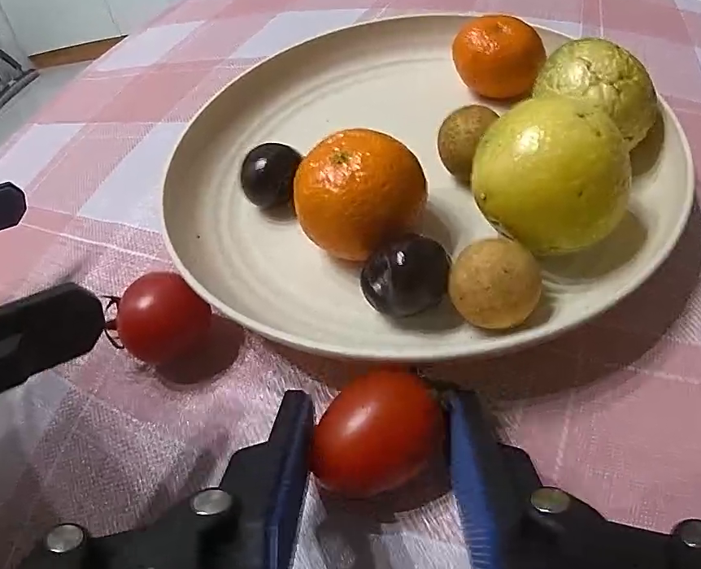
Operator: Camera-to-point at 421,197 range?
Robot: ~147 mm
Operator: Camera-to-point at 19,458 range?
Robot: ~146 mm
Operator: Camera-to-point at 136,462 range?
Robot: ~139 mm
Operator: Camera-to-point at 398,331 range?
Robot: ~145 mm
